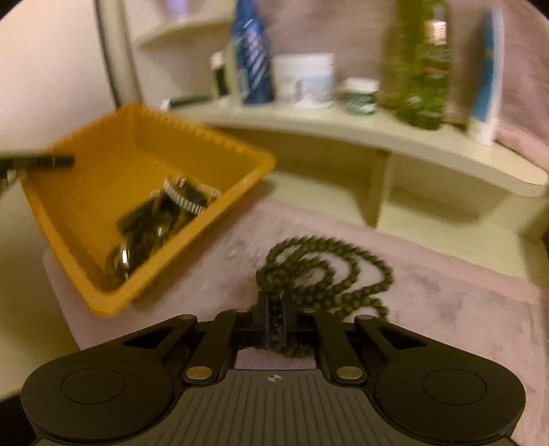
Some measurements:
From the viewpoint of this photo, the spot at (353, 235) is 23.5 centimetres away.
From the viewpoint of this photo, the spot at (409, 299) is 17.6 centimetres away.
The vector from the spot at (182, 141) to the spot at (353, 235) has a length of 23.3 centimetres.
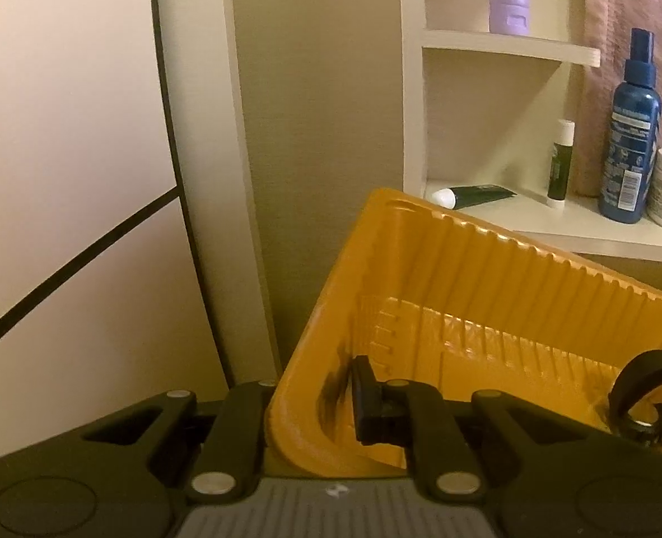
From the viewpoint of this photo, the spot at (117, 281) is 30.2 centimetres away.
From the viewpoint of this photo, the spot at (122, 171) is 29.3 centimetres away.
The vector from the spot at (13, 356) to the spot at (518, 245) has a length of 31.9 centimetres.
